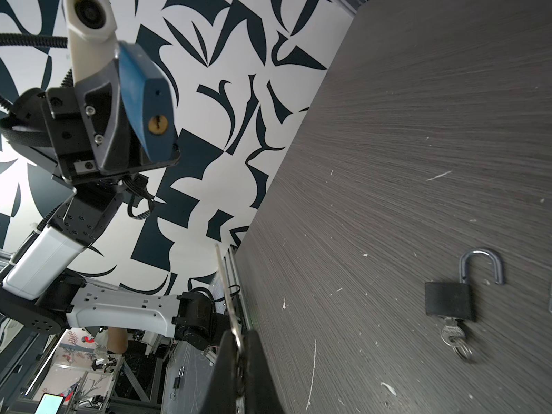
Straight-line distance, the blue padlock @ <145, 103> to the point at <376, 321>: 30 cm.
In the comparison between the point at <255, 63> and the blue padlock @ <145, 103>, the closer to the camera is the blue padlock @ <145, 103>.
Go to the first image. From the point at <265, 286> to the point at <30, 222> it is 69 cm.
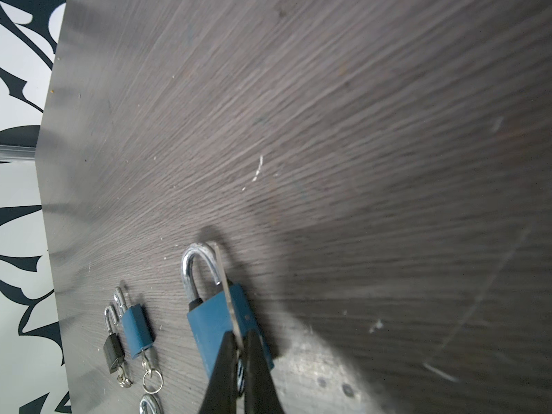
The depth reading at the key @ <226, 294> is 11 cm.
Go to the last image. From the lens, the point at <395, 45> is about 8 cm away.
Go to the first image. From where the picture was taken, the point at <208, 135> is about 66 cm away.
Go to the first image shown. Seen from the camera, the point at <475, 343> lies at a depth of 21 cm.
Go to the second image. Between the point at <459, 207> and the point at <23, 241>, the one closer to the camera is the point at <459, 207>.
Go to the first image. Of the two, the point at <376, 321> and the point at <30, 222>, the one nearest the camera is the point at <376, 321>.
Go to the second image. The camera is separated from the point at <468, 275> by 7 cm.
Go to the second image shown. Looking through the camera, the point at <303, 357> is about 10 cm away.
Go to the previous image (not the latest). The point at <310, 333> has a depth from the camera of 35 cm.
